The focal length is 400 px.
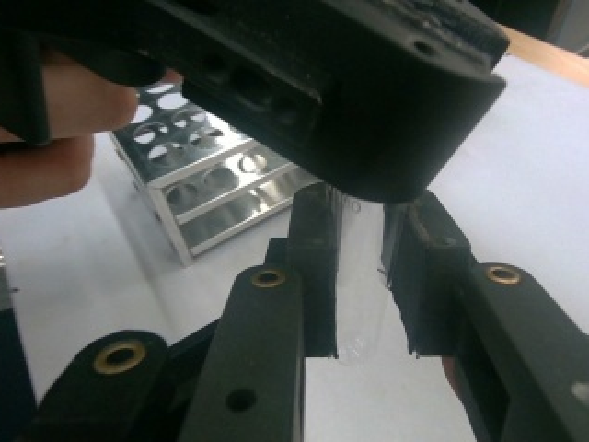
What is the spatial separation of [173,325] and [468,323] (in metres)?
0.196

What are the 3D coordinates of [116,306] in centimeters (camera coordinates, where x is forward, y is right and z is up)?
(24.9, -10.5, -5.1)

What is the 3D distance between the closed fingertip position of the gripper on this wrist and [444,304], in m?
0.036

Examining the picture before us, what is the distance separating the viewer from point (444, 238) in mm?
77

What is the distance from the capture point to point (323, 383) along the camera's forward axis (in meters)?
0.204

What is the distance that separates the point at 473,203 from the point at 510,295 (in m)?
0.232

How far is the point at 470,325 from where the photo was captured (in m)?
0.072

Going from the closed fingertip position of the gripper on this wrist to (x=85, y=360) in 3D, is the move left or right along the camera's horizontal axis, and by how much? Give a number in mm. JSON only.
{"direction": "left", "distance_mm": 50}

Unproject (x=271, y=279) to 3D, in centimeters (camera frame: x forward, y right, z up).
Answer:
(7.6, -0.4, -1.1)

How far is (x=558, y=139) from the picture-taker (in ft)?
1.037

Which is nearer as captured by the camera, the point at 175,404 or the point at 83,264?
the point at 175,404

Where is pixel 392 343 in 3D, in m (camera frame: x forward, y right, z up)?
(0.214, 0.054, -0.067)

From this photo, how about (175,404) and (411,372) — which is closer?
(175,404)

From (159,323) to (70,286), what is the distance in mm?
68

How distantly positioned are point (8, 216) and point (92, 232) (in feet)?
0.237

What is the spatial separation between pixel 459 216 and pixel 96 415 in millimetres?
261

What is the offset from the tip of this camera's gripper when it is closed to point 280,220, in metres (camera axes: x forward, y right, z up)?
(0.171, -0.029, 0.007)

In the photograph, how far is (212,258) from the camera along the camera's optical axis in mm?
265

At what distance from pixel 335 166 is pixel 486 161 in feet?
0.935

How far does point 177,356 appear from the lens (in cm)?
6.7

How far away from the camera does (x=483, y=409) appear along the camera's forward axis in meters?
0.066

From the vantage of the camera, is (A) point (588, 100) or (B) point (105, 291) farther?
(A) point (588, 100)

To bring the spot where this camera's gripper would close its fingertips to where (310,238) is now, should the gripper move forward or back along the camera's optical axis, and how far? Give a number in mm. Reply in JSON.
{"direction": "back", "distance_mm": 30}

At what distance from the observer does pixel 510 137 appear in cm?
32.2

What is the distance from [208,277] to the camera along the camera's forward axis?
256 millimetres

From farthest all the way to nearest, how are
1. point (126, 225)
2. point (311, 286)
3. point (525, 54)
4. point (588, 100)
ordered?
1. point (525, 54)
2. point (588, 100)
3. point (126, 225)
4. point (311, 286)

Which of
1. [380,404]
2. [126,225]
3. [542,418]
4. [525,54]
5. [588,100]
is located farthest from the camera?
[525,54]
